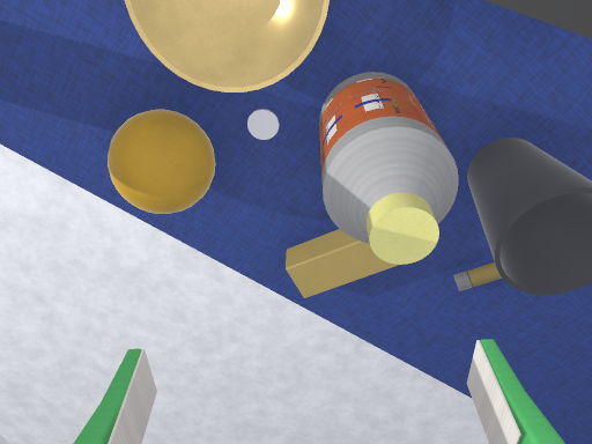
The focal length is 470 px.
The estimated depth of the ball at x=161, y=161 from the camera is 27.1 centimeters.
The z-distance from the camera to the block at x=331, y=263 is 35.1 centimeters.
Comparing the bottle at x=384, y=168 with the coin at x=263, y=124, the nearer to the camera is the bottle.
The straight-line distance between the bottle at x=384, y=168 and the cup at x=542, y=231 is 15.9 centimeters.
The extra depth of pixel x=230, y=224 over the cup at x=542, y=231 is 5.7 centimeters.
Out of pixel x=387, y=235 and pixel x=303, y=280, closest to the camera is pixel x=387, y=235.
